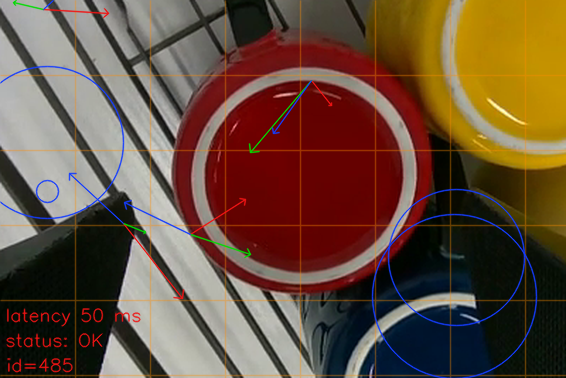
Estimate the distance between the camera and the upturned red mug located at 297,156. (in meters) 0.171
